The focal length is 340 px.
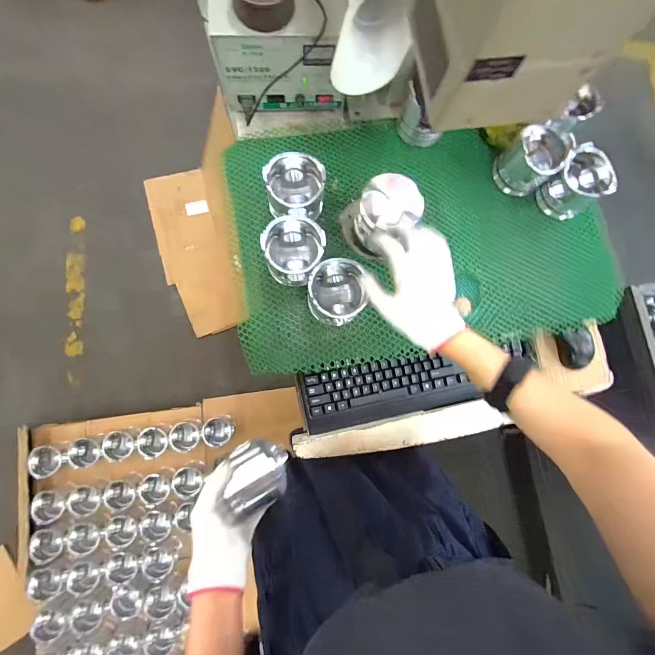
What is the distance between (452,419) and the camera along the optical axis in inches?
25.53

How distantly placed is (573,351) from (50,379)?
1.815 m

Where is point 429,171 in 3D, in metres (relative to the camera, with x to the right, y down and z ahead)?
(0.188, -0.288, 0.620)

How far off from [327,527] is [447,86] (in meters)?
0.515

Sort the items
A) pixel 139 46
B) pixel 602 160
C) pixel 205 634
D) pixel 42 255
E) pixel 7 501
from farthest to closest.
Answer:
pixel 139 46 > pixel 42 255 > pixel 7 501 > pixel 602 160 > pixel 205 634

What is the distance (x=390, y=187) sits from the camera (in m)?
0.492

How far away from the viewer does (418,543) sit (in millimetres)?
404

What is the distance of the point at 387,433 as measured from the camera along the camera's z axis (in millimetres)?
638

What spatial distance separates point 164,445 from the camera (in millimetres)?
1068

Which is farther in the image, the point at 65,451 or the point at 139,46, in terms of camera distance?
the point at 139,46

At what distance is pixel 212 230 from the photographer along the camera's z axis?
138.9 cm

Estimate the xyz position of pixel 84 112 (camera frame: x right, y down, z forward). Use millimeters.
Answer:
(-1175, -1037, 1620)

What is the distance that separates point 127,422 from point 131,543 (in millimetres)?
366

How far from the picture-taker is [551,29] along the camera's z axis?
186 millimetres

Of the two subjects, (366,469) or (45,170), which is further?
(45,170)

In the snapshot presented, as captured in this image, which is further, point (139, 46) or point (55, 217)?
point (139, 46)

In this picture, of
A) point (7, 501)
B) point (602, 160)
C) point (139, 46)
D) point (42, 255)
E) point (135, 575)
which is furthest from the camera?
point (139, 46)

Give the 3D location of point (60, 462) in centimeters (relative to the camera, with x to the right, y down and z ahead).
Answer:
(-82.4, 41.8, 103.4)

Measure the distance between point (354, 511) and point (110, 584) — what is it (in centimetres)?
97.9

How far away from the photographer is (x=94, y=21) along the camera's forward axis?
1.559 m

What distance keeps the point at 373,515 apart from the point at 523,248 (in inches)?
21.01

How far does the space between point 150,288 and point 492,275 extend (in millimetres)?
1401

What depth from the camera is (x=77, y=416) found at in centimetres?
131.1
